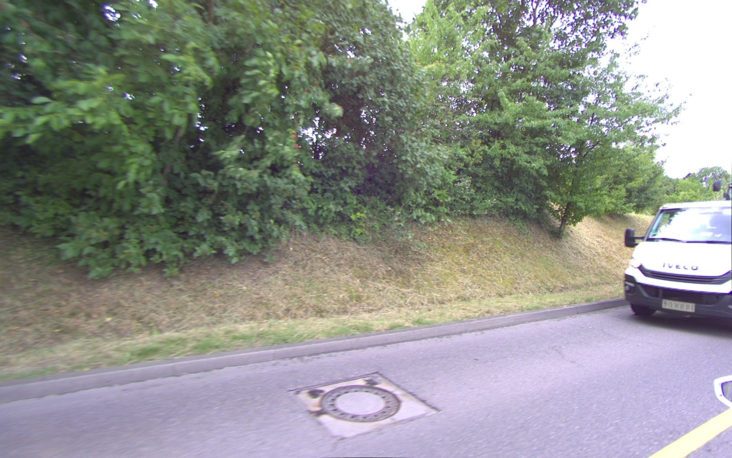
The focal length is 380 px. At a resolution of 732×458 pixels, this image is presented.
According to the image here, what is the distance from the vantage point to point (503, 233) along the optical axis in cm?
1071

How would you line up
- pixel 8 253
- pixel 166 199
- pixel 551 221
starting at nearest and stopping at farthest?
pixel 8 253 < pixel 166 199 < pixel 551 221

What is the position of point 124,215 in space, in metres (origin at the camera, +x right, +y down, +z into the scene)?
(-3.42, -0.22, 5.25)

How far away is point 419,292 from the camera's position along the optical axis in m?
7.47

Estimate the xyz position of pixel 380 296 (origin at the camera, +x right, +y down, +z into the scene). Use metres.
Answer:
(0.21, 1.15, 6.96)

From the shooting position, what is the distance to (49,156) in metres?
5.23

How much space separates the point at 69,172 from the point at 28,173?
0.83 meters

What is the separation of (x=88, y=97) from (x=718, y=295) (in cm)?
911

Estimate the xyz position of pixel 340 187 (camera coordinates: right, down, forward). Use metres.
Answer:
(-0.60, -0.89, 7.90)

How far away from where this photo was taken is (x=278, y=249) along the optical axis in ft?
22.8

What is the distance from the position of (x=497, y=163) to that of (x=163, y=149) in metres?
9.98

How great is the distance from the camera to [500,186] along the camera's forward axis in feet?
38.0

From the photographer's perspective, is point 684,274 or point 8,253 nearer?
point 8,253

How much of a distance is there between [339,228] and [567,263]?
698 cm

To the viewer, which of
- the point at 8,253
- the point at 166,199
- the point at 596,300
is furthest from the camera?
the point at 596,300

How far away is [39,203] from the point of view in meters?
5.14

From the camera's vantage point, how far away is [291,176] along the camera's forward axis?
5.26 meters

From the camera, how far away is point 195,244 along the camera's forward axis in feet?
17.9

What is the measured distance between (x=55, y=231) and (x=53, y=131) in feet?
7.72

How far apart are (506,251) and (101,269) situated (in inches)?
348

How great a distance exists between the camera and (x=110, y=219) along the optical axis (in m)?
5.22

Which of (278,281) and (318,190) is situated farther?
(318,190)

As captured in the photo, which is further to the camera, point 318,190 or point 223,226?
point 318,190
